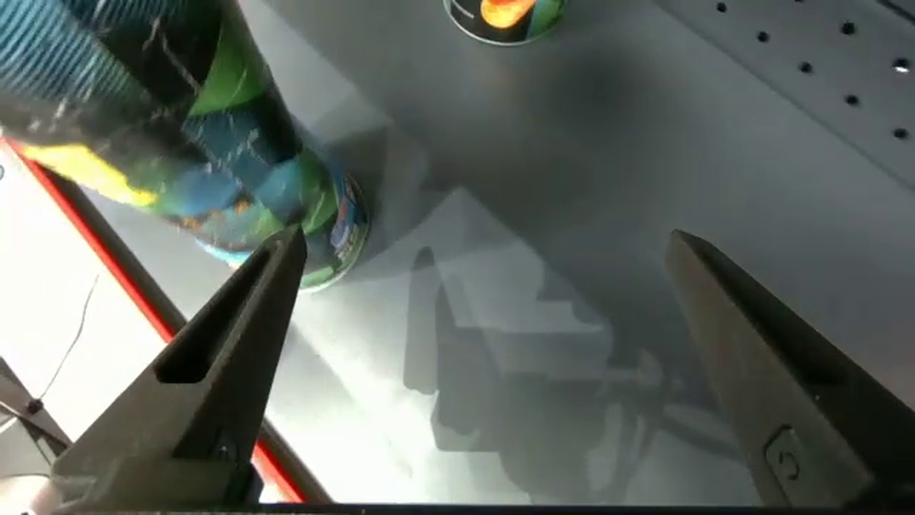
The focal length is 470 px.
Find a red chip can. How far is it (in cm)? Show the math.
Pixel: (501, 23)
Edges: (456, 22), (555, 22)
Size in the image = 555 - 456 = 99 px
Real size ≈ 5.6 cm
Depth = focal length · real size / size in the image = 470 · 5.6 / 99 = 26.6 cm
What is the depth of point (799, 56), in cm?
25.4
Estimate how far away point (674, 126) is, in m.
0.25
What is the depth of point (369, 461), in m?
0.21
